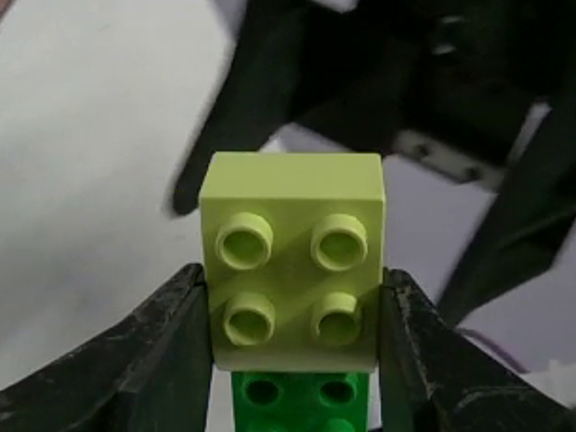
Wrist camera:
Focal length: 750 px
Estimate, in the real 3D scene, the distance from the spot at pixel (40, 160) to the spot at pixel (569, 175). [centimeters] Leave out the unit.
32.1
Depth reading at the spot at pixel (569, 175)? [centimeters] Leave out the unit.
23.1
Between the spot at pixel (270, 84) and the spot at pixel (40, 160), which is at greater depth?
spot at pixel (40, 160)
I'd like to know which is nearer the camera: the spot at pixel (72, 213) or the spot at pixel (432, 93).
spot at pixel (432, 93)
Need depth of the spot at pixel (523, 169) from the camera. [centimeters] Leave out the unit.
20.7
